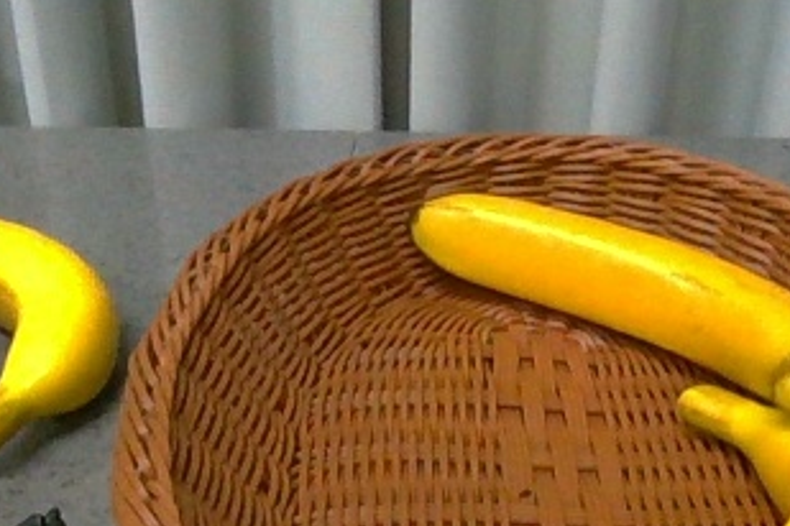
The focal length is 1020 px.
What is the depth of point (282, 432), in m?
0.34
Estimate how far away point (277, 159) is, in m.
0.60
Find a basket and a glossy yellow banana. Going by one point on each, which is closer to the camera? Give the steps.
Basket: at (410, 491), depth ≈ 32.5 cm
Glossy yellow banana: at (666, 292), depth ≈ 37.2 cm
Compare the depths: 32.5 < 37.2
Closer to the camera: basket
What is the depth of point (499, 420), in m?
0.36
